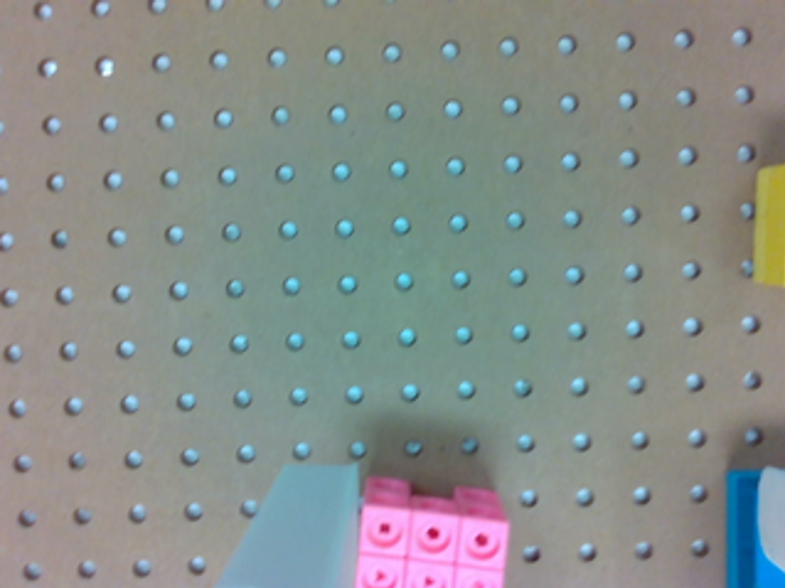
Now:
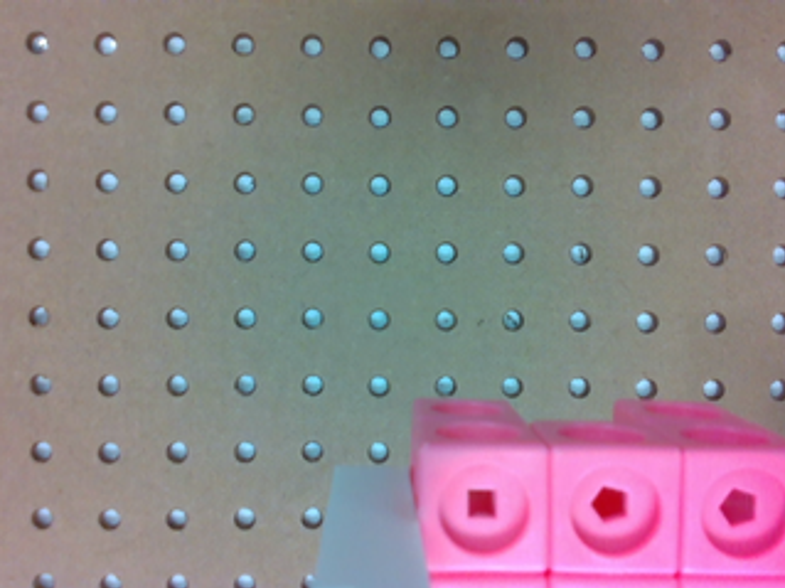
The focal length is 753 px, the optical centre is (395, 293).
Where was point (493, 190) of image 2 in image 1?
[447, 340]
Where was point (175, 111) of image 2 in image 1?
[184, 290]
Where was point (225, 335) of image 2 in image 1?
[233, 470]
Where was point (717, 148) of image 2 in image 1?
[632, 297]
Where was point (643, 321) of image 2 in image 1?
[579, 441]
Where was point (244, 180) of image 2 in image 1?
[242, 342]
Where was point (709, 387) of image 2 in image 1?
[638, 494]
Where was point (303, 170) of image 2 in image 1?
[290, 333]
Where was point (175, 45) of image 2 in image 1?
[181, 237]
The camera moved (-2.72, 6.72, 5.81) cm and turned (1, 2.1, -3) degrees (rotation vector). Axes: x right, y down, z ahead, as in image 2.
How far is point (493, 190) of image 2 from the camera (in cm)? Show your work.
Match in image 1: (447, 340)
Lens distortion: small
Without the rotation = (447, 340) rotated by (-1, -2.1, 3) degrees = (417, 355)
Disparity in y = 355 - 190 = 165 px
Pixels from centre = 355 - 293 = 62 px
Depth = (focal length × move down - pixels from centre × move ahead) / disparity = (753 × 6.72 - 62 × 5.81) / 165 = (5060.16 - 360.22) / 165 = 4699.94 / 165 = 28.5 cm
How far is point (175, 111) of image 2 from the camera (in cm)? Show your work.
Match in image 1: (184, 290)
Lens distortion: small
Without the rotation = (184, 290) rotated by (-1, -2.1, 3) degrees = (154, 291)
Disparity in y = 291 - 111 = 180 px
Pixels from centre = 291 - 293 = -2 px
Depth = (focal length × move down - pixels from centre × move ahead) / disparity = (753 × 6.72 - (-2) × 5.81) / 180 = (5060.16 - (-11.62)) / 180 = 5071.78 / 180 = 28.2 cm
